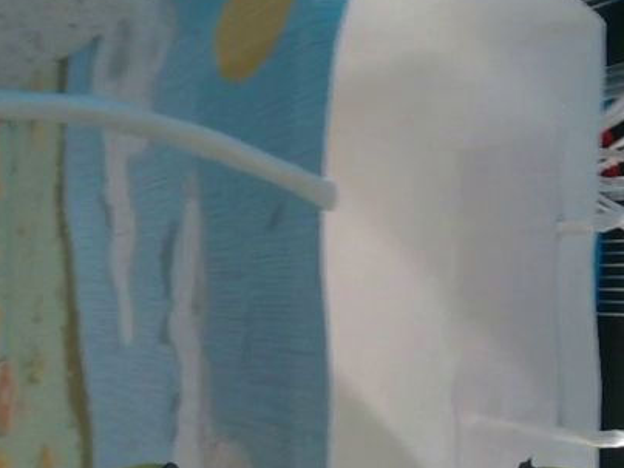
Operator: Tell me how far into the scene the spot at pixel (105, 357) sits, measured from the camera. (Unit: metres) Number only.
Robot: 0.183
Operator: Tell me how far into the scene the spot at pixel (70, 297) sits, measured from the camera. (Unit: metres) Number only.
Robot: 0.209
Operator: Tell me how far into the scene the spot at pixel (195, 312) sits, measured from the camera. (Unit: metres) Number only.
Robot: 0.140
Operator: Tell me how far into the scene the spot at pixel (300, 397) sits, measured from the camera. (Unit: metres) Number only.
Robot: 0.106
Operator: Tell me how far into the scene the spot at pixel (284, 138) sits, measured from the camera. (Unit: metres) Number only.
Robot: 0.119
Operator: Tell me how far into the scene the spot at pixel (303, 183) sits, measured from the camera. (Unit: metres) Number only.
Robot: 0.107
